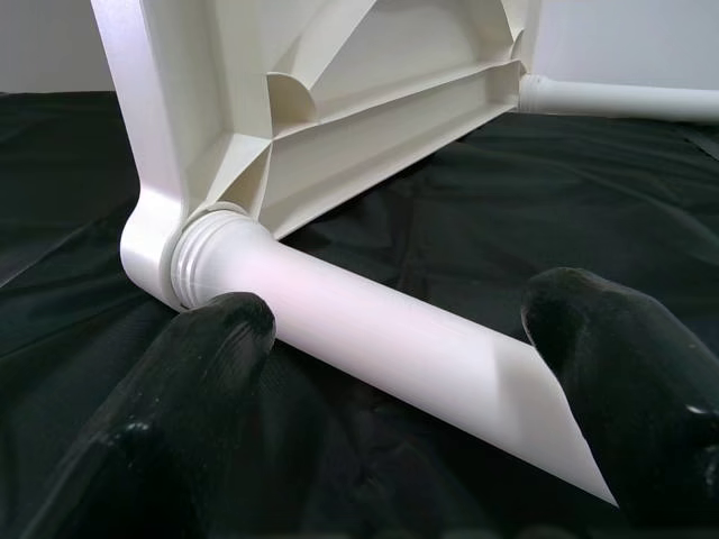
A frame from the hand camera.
| the leg seen at (382, 337) distance to camera | 14.6 centimeters |
| farther from camera (pixel (483, 82) vs pixel (574, 182)) | Pixel (483, 82) |
| depth at pixel (49, 257) | 24.4 centimeters |
| pixel (498, 381) depth | 13.0 centimeters |
| depth to pixel (190, 182) | 19.7 centimeters |
